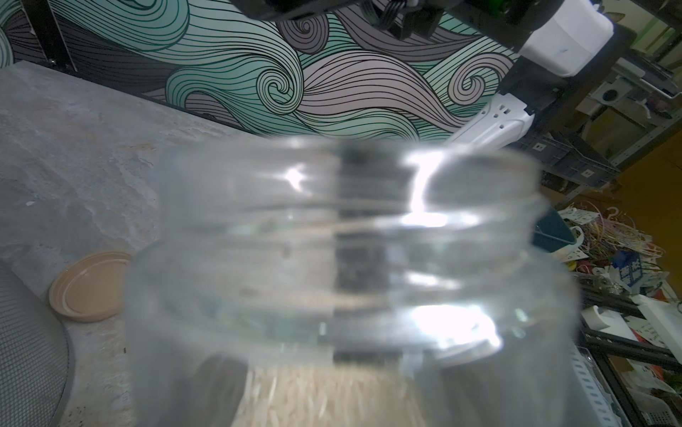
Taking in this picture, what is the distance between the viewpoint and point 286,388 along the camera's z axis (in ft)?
0.231

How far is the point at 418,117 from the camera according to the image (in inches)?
24.68

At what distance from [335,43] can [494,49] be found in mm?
351

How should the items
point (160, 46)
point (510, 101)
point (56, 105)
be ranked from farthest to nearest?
point (160, 46) > point (56, 105) > point (510, 101)

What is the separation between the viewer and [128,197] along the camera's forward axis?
1.292ft

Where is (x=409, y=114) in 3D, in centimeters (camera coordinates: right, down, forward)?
(18.8, -25.4, 62.2)

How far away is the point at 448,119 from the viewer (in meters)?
0.626

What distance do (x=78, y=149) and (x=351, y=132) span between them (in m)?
0.564

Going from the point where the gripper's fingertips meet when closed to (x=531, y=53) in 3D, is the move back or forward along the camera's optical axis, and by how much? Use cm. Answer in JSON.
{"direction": "forward", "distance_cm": 15.1}

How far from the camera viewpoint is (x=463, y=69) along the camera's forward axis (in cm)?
55.0

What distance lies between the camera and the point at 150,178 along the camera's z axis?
16.92 inches

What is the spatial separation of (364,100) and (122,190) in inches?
20.87

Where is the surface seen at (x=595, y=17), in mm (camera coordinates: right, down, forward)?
(249, -181, 229)

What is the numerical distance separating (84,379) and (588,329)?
830 millimetres

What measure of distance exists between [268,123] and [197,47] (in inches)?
8.33

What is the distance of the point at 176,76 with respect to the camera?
0.588m

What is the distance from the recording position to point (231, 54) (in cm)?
55.2

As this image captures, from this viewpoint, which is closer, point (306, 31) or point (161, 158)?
point (161, 158)

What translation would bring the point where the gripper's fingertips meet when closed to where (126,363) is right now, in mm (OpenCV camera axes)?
(-241, 105, 178)

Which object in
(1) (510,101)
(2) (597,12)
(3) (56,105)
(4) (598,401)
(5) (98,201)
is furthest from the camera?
(3) (56,105)

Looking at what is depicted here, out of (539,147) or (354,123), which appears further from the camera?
(354,123)

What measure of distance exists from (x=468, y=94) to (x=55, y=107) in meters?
0.881

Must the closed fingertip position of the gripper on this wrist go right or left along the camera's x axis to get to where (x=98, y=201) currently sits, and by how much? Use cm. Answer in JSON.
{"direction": "left", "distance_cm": 37.5}

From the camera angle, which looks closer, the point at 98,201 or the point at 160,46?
the point at 98,201

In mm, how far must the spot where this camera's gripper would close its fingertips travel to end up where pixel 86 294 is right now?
376

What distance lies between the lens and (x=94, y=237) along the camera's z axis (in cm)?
34.0

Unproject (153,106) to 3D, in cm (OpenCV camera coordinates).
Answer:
(-42.0, -23.8, 54.6)
